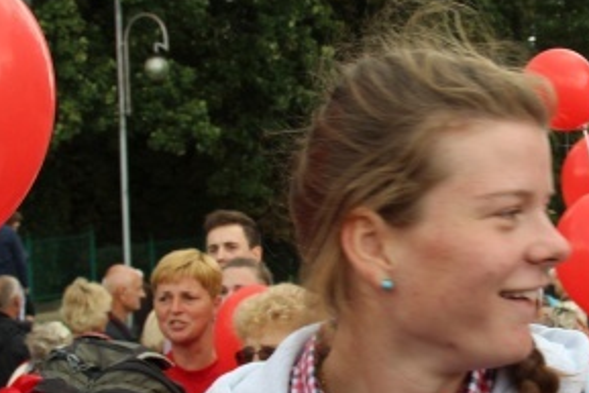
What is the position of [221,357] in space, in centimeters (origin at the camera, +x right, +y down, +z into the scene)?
(-27, 59, 446)

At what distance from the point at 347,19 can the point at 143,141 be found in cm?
458

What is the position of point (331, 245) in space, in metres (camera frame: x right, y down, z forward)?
(0.06, 0.07, 1.85)

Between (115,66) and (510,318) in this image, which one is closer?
(510,318)

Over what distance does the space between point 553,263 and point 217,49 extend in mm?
19535

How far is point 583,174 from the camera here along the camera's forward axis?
6.68 metres

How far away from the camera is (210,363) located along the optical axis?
4.52 m

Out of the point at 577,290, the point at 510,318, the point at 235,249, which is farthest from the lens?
the point at 235,249

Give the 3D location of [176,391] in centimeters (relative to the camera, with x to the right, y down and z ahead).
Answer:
(-29, 47, 294)

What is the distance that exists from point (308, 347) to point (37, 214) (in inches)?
865

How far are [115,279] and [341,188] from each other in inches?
256

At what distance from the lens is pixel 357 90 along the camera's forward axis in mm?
1886

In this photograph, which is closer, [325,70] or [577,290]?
[325,70]

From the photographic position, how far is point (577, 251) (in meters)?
4.42

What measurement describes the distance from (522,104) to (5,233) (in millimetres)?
9706

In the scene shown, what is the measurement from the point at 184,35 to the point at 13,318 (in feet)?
43.8

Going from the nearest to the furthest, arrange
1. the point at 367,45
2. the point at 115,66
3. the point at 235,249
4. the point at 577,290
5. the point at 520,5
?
1. the point at 367,45
2. the point at 577,290
3. the point at 235,249
4. the point at 115,66
5. the point at 520,5

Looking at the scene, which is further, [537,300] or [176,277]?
[176,277]

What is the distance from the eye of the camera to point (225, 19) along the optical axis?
68.5ft

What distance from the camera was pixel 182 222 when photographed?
25473 mm

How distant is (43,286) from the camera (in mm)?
21498

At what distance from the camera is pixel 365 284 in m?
1.81

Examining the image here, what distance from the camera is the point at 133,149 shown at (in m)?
24.3
